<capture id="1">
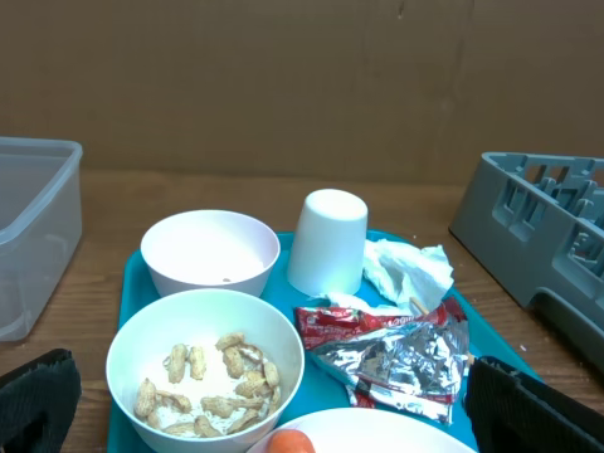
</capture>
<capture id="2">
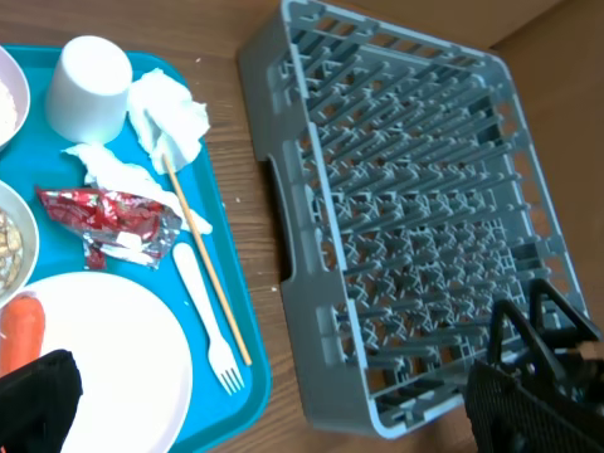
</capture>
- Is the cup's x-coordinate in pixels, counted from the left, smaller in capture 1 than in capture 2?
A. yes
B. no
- B
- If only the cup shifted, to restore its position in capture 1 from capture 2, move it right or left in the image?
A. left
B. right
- B
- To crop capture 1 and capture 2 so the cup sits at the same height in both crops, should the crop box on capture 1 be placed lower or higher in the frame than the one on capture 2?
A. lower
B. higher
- A
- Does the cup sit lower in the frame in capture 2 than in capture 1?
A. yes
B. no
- B
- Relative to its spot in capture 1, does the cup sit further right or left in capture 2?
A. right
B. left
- B
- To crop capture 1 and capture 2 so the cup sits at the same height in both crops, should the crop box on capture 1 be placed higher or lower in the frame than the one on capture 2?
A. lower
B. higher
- A
